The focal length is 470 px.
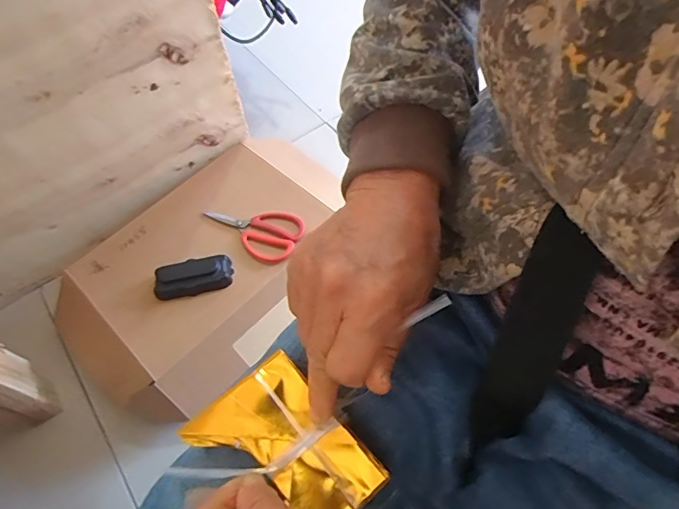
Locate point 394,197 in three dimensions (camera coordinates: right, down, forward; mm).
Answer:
(31, -31, 261)

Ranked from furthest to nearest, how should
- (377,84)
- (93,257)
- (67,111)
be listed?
(93,257) > (67,111) > (377,84)

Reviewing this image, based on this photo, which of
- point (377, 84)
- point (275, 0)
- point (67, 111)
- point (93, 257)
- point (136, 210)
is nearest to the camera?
point (377, 84)

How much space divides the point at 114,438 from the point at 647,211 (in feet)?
2.263

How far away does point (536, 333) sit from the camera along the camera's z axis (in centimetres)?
22.5

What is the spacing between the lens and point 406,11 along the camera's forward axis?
0.975 ft

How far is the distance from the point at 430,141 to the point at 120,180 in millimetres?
600

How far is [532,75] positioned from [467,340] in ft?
0.536

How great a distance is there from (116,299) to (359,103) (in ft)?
1.709

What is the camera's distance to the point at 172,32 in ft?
1.976

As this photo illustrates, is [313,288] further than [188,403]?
No

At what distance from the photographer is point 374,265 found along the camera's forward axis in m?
0.234

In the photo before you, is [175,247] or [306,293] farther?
[175,247]

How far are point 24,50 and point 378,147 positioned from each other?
1.555 feet

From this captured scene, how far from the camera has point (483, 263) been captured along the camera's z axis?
0.265 meters

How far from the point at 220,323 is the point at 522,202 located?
1.584ft

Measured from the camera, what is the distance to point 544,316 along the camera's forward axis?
0.223 meters

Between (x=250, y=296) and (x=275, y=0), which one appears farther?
(x=275, y=0)

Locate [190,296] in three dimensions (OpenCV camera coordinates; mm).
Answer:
(-208, 59, 656)

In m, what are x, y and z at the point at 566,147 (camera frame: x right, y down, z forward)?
(0.083, -0.039, 0.173)

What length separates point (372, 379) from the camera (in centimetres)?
23.7

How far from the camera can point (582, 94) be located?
0.159 metres

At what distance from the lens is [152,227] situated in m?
0.740
